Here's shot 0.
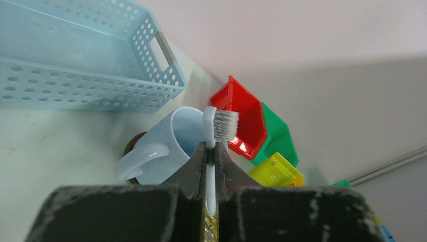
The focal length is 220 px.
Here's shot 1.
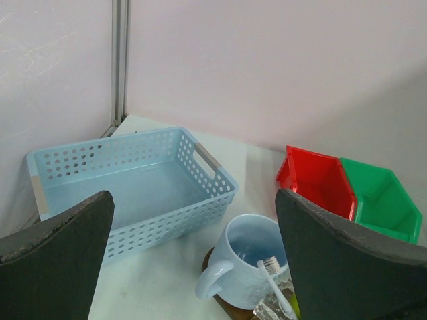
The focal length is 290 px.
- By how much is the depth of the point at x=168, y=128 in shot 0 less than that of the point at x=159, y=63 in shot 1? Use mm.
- 456 mm
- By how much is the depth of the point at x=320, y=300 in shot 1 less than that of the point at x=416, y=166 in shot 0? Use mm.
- 718 mm
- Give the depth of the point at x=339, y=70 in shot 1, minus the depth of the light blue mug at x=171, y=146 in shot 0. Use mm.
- 426 mm
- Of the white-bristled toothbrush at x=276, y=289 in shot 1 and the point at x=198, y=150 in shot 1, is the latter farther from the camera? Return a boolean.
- True
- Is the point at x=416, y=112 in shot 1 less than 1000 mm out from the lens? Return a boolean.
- True
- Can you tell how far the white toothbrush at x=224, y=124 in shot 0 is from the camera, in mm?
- 134 mm
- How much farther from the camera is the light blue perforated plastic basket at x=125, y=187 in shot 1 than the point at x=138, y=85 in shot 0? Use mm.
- 245 mm
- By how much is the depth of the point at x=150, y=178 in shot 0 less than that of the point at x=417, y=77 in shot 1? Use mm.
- 391 mm
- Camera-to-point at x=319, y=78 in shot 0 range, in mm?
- 662 mm
